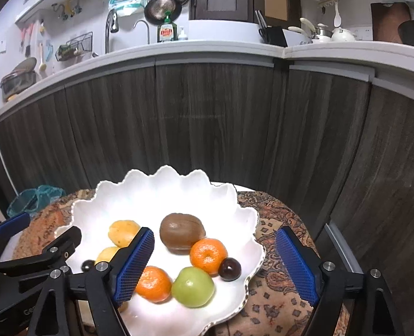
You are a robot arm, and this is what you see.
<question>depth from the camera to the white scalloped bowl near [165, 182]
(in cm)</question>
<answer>roughly 31.8 cm</answer>
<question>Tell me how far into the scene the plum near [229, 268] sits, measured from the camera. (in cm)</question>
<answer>roughly 18.2 cm</answer>
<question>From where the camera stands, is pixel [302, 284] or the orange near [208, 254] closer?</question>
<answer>pixel [302, 284]</answer>
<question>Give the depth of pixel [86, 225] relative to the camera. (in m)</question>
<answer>roughly 0.237 m</answer>
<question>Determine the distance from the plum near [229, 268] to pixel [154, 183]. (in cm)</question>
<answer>roughly 20.1 cm</answer>
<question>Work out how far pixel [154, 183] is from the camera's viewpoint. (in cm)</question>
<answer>roughly 31.8 cm</answer>
